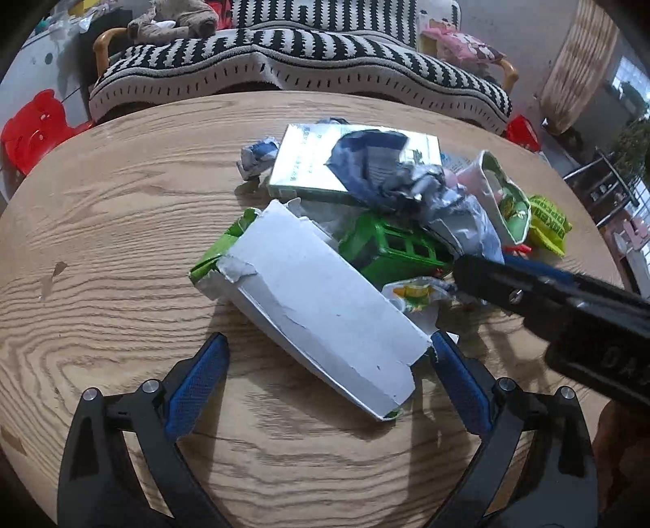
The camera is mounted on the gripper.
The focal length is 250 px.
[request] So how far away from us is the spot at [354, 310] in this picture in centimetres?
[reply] 8.9 centimeters
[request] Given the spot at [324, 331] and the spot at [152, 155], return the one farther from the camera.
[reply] The spot at [152, 155]
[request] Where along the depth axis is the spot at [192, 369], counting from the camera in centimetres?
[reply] 7.8 centimeters
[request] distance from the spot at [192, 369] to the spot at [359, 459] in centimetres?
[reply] 8.7 centimeters
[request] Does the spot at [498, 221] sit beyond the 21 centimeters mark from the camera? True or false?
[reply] False
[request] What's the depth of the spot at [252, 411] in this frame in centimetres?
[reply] 9.9 centimeters
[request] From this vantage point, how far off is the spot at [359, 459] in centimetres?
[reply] 9.2 centimeters
